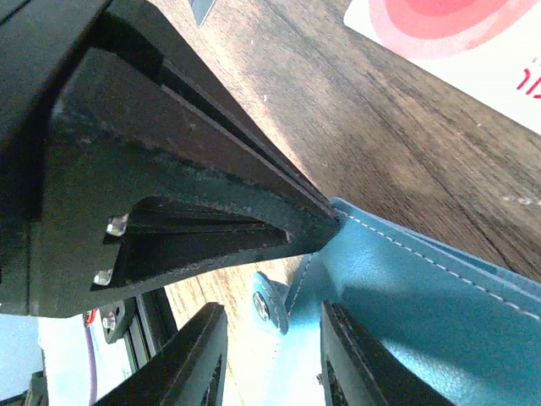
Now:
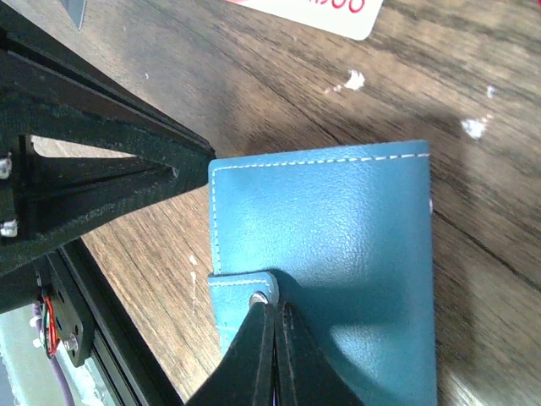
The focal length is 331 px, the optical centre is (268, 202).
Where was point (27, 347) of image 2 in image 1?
hidden
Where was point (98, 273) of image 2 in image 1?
hidden
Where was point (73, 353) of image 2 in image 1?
[108, 331]
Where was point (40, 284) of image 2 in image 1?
hidden
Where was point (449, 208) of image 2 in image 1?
out of view
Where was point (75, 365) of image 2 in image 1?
[107, 342]
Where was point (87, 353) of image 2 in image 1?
[121, 334]
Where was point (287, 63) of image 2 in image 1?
[459, 147]
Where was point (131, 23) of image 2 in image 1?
[262, 38]
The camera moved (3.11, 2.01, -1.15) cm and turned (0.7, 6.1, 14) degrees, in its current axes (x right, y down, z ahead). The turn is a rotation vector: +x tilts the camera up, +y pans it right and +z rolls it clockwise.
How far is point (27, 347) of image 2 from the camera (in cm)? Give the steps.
Match in image 1: hidden, so can't triangulate
Depth by eye ≈ 47.7 cm
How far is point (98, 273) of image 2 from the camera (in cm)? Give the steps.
Match in image 1: hidden, so can't triangulate
Depth by eye ≈ 26.6 cm
